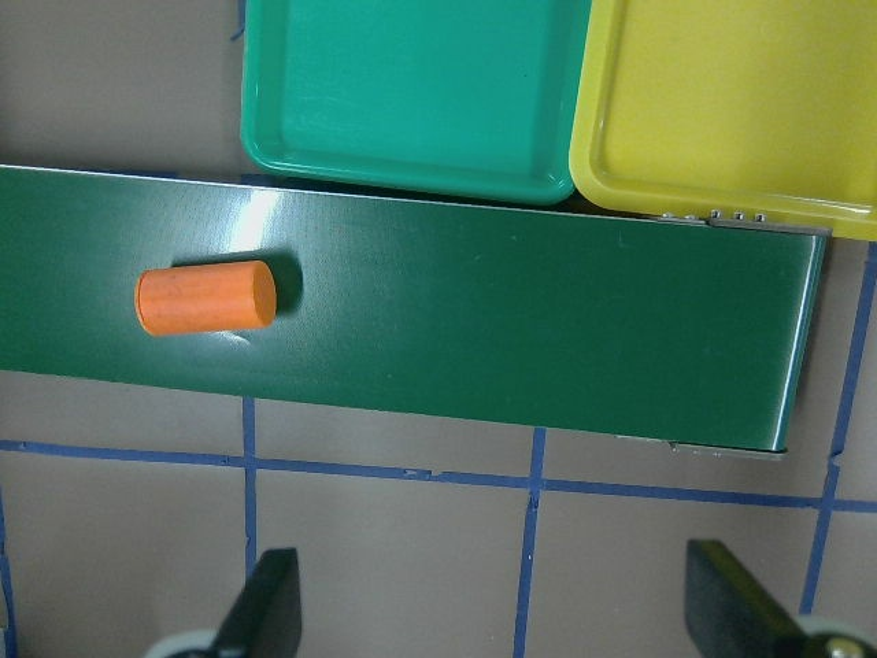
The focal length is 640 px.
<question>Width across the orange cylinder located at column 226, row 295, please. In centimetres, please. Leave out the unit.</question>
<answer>4.4</answer>
